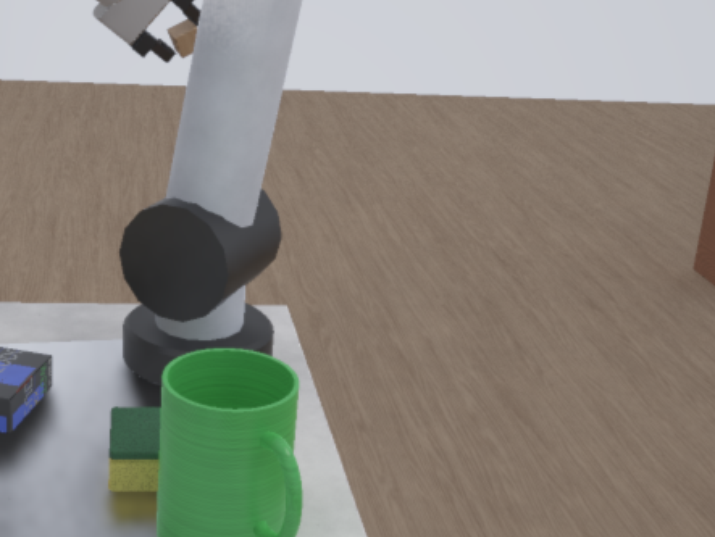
From the viewpoint of this photo, the mug near (228, 458) is 67 cm away.
As the crow flies, the mug near (228, 458) to the surface at (288, 531) is 5 cm.
Of the surface at (160, 253) and the surface at (630, 370), nearest the camera position is the surface at (160, 253).
Between the surface at (630, 370) and the surface at (136, 474), the distance is 203 cm.
The surface at (178, 237) lies at roughly 87 cm from the camera.
The camera sees the surface at (651, 345) at a depth of 278 cm.
